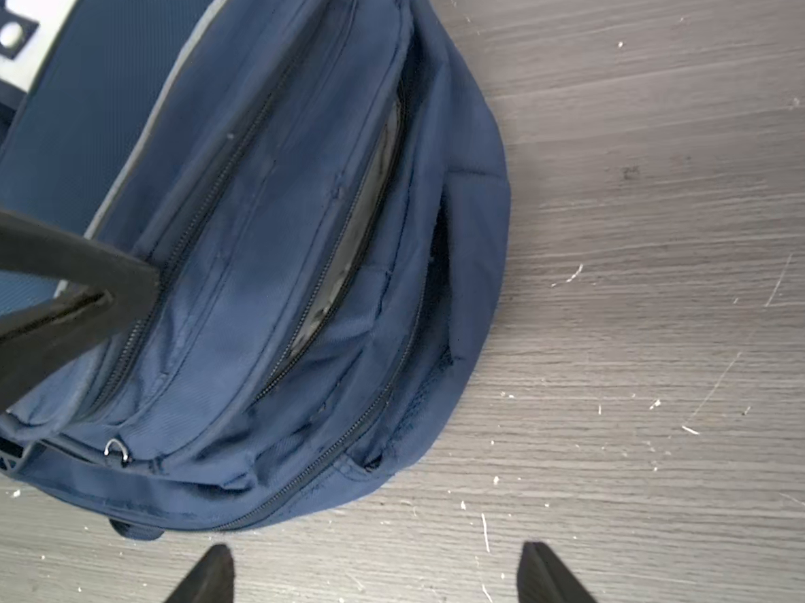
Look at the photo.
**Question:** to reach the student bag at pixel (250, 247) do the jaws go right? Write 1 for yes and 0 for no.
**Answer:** 0

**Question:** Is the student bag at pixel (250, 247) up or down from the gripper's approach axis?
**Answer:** up

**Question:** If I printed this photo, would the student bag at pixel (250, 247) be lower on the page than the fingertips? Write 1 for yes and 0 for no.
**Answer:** 0

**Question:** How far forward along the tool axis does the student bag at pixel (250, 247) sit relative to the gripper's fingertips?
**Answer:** around 97 millimeters

